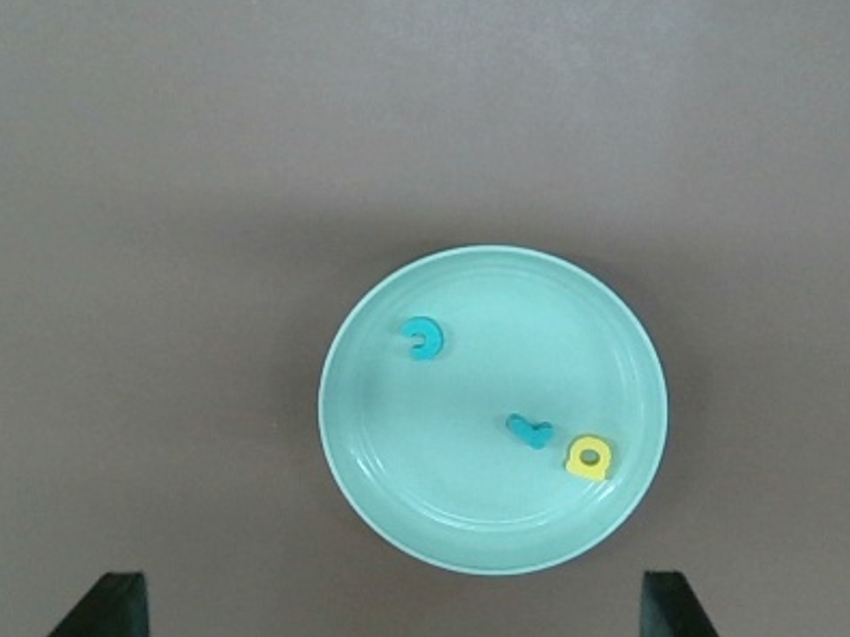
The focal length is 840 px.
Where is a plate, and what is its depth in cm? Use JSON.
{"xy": [474, 349], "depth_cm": 48.9}
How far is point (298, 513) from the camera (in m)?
0.52
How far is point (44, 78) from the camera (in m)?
0.47
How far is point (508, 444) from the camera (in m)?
0.50
